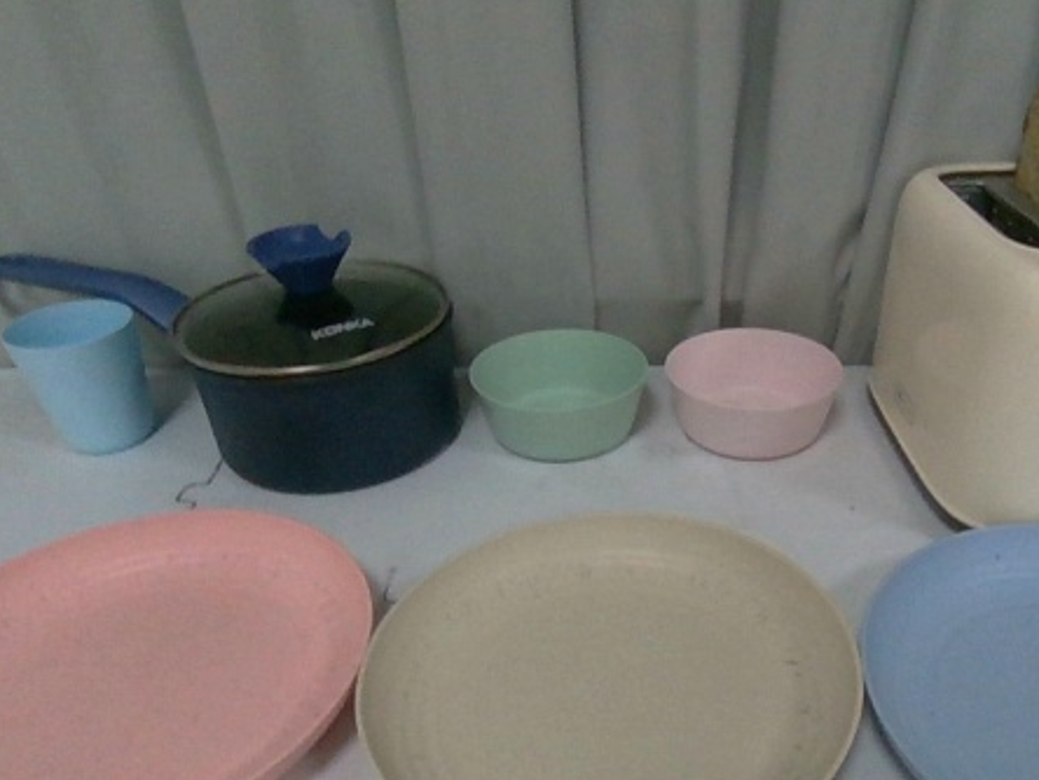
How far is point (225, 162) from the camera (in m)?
0.583
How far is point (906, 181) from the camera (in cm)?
59.3
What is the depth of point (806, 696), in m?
0.413
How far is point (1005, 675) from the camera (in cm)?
44.6
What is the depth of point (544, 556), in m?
0.498
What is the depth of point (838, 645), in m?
0.419
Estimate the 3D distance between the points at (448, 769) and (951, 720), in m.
0.227
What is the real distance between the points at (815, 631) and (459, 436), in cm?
30.4
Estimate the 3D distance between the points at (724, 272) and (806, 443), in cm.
13.4
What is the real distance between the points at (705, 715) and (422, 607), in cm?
15.1
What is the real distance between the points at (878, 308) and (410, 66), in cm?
34.1
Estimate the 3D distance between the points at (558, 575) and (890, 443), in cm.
25.5
